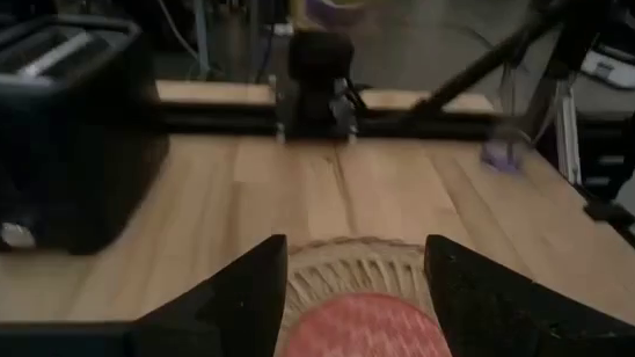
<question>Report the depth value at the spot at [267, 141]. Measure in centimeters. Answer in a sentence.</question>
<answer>Measured from the camera, the spot at [267, 141] is 55.6cm away.</answer>
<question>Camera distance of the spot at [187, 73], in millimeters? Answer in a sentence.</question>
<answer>From the viewpoint of this photo, the spot at [187, 73] is 2653mm away.</answer>
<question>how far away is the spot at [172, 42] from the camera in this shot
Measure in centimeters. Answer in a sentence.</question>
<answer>The camera is separated from the spot at [172, 42] by 281.8cm.</answer>
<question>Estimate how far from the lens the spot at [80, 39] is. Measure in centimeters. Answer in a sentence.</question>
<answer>The spot at [80, 39] lies at roughly 40.0cm from the camera.</answer>
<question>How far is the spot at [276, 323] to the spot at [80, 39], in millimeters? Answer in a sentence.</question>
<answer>As the crow flies, the spot at [276, 323] to the spot at [80, 39] is 429mm.</answer>
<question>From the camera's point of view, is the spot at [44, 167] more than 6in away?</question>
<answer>Yep.</answer>
